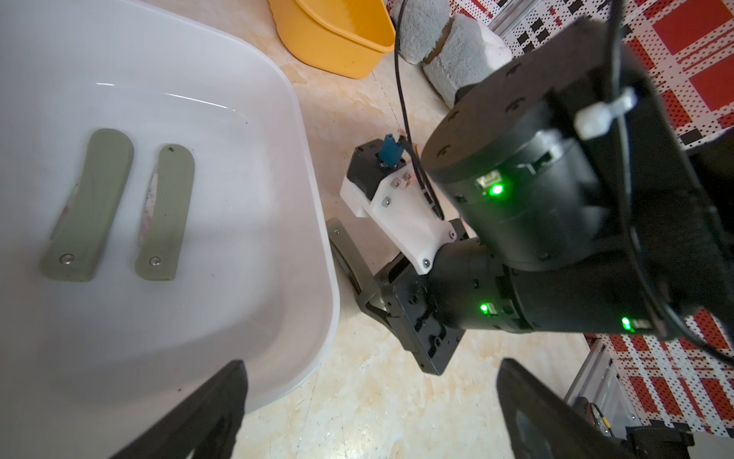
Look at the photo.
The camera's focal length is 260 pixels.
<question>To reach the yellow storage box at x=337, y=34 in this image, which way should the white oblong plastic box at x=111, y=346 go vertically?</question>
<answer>up</answer>
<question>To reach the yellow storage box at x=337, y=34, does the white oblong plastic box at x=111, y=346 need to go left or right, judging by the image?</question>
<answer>right</answer>
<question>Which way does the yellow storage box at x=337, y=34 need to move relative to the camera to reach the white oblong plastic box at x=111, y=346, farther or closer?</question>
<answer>closer</answer>
